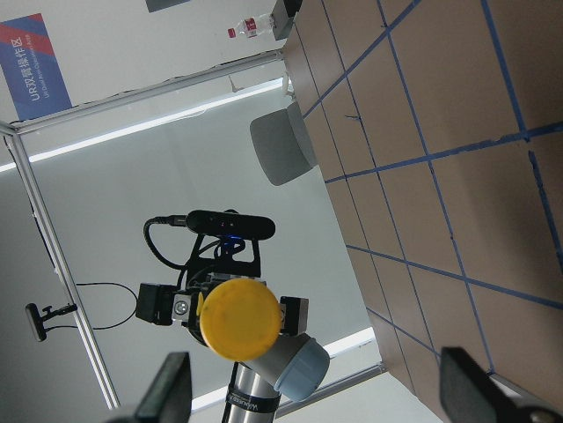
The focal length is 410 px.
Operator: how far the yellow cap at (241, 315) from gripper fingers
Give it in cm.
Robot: 5.0
